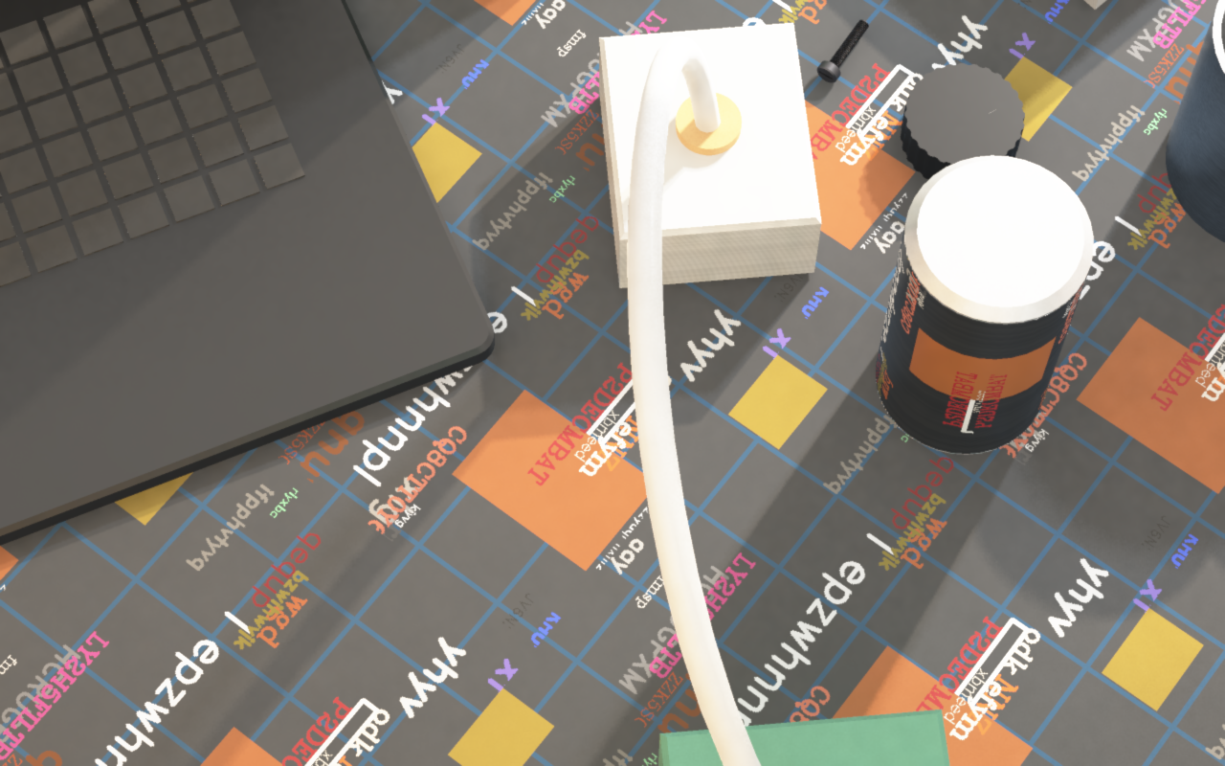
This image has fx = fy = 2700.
how far is it the can at (x=981, y=303) to the cap at (x=960, y=118)
[A] 17.0 centimeters
[B] 71.6 centimeters
[C] 34.9 centimeters
A
how far is it point (x=1169, y=572) to point (x=926, y=416)
[A] 3.8 centimeters
[B] 10.9 centimeters
[C] 6.4 centimeters
[D] 18.4 centimeters
B
how far is it the bolt at (x=841, y=54) to point (x=1050, y=154)
[A] 4.9 centimeters
[B] 9.4 centimeters
B
how far is it point (x=895, y=746) to point (x=48, y=150)
[A] 20.1 centimeters
[B] 43.3 centimeters
B
how far is it point (x=1185, y=299) to point (x=479, y=329)
[A] 91.1 centimeters
[B] 50.4 centimeters
[C] 27.8 centimeters
C
Is the distance from the camera to the bolt at (x=841, y=54) greater than the distance to the can at (x=981, y=303)?
[A] No
[B] Yes
B
Find the depth of the cap at (x=960, y=118).
[A] 107.7 centimeters
[B] 216.3 centimeters
A
What depth would a depth sensor at the camera report for point (x=1050, y=154)?
[A] 65.0 centimeters
[B] 23.1 centimeters
[C] 38.7 centimeters
[D] 109.1 centimeters
D
